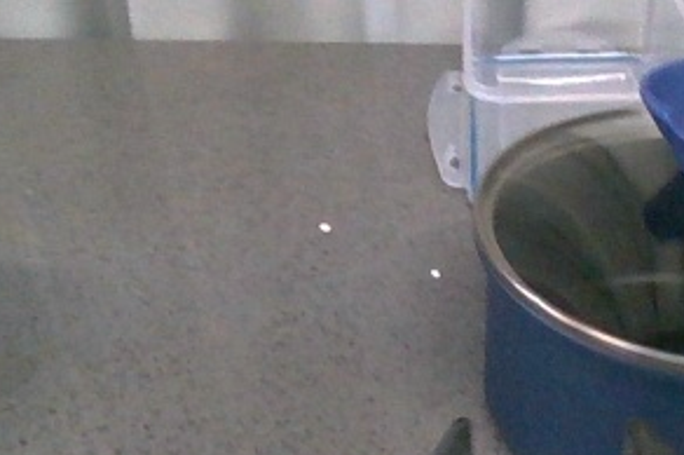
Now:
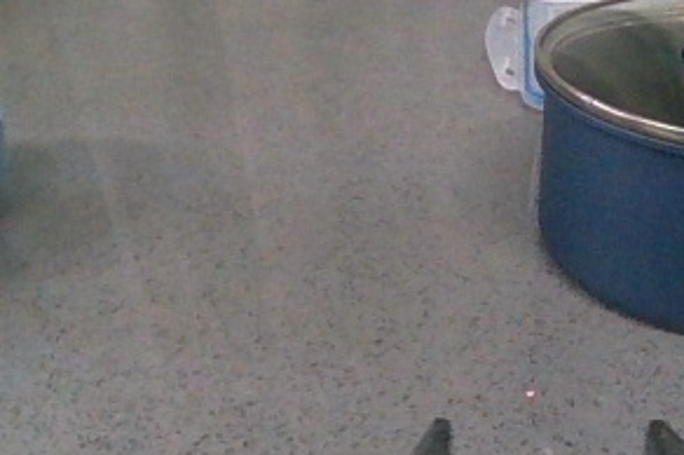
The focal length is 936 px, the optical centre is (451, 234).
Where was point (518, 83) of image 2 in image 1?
[464, 179]
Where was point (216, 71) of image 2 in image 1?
[130, 160]
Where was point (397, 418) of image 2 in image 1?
out of view
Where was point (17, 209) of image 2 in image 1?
out of view
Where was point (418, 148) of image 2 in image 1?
[351, 268]
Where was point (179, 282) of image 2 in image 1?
out of view
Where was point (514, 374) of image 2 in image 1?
out of view
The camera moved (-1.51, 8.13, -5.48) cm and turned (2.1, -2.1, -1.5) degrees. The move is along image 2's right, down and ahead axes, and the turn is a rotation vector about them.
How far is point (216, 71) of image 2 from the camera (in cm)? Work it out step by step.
Match in image 1: (130, 160)
Lens distortion: small
With the camera's turn undone = (130, 160) rotated by (-2.1, 2.1, 1.5) degrees = (170, 187)
Disparity in y = 187 - 71 = 116 px
Pixels from centre = 187 - 234 = -47 px
Depth = (focal length × move down - pixels from centre × move ahead) / disparity = (936 × 8.13 - (-47) × (-5.48)) / 116 = (7609.68 - 257.56) / 116 = 7352.12 / 116 = 63.4 cm
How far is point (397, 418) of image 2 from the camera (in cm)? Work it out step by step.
Match in image 1: out of view, so can't triangulate
Depth by eye ≈ 33.4 cm
